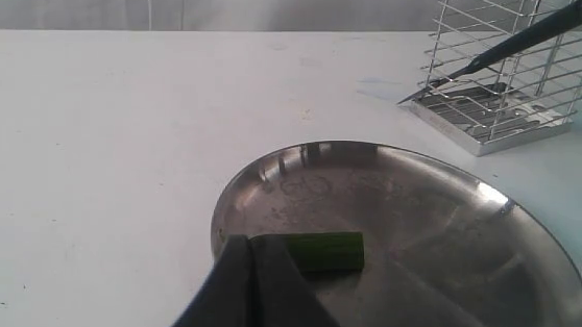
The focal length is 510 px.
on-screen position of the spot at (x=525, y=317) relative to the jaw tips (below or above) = below
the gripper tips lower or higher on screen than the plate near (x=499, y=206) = lower
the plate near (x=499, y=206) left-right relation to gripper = right
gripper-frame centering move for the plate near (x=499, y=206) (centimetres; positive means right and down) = 20.4, 13.0
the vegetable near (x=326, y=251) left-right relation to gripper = right
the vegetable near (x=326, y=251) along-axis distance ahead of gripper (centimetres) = 19.0
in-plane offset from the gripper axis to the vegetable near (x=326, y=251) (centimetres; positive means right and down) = 5.1, 11.8
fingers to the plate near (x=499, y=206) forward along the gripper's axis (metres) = 0.275
